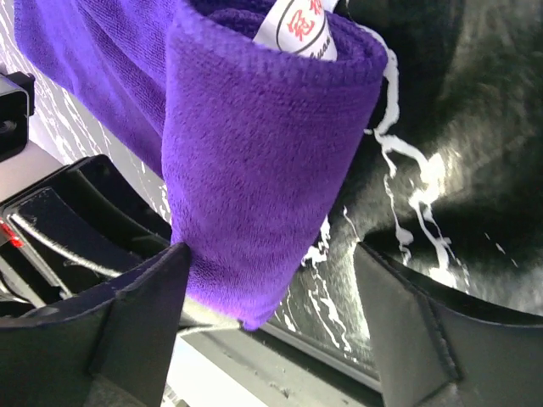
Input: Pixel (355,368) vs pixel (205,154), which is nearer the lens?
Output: Pixel (205,154).
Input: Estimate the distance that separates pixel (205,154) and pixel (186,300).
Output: 0.101m.
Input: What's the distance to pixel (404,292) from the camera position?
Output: 0.092m.
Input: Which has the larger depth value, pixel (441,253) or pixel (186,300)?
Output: Pixel (186,300).
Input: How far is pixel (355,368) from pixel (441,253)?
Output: 0.126m.
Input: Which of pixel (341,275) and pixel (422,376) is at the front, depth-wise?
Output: Pixel (422,376).
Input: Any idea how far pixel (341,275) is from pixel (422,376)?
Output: 0.091m.
